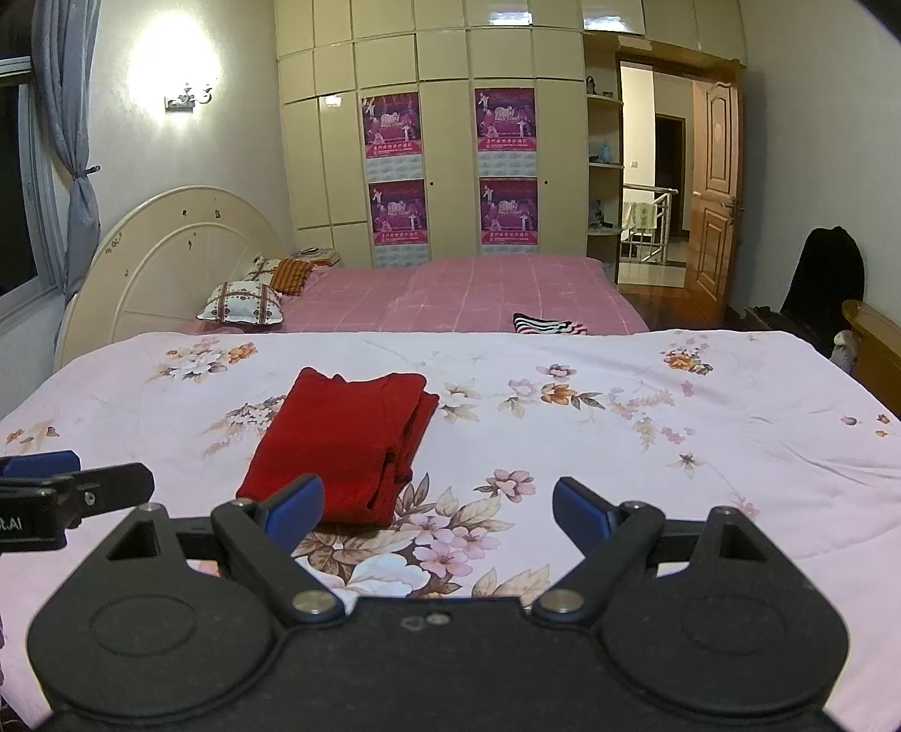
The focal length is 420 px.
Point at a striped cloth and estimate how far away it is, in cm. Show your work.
Position in the image: (521, 318)
Edges: (513, 322), (587, 333)
Apparent size = √((587 − 513)² + (333 − 322)²) = 75 px
True size ≈ 24.4 cm
Distance from the camera = focal length × true size ÷ apparent size = 420 × 24.4 ÷ 75 = 136.6 cm
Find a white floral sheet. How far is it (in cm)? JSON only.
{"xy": [686, 423], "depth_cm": 49.7}
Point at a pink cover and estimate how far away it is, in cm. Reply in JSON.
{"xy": [467, 293], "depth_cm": 163.5}
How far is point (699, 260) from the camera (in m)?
2.898
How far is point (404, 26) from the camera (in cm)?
193.8
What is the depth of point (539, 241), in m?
2.663
